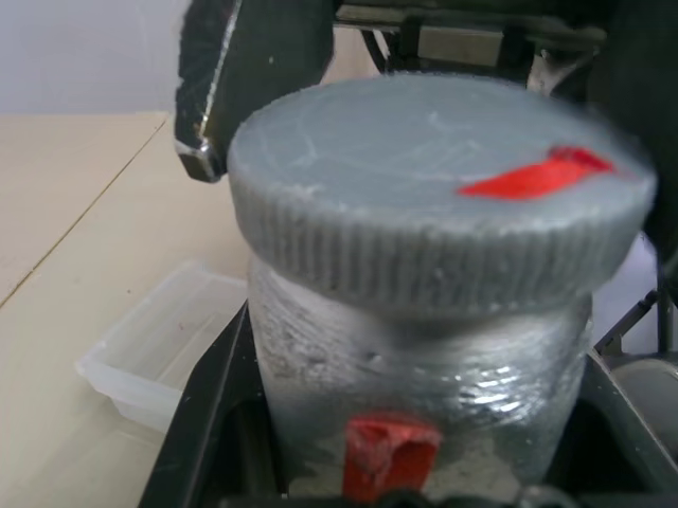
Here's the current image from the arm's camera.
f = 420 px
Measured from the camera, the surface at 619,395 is 6.2 centimetres away.
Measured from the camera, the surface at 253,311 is 6.1 centimetres away.
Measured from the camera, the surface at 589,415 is 6.1 centimetres away.
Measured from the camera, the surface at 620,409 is 6.0 centimetres away.
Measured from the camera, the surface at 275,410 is 6.1 centimetres away.
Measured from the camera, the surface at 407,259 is 5.1 centimetres away.
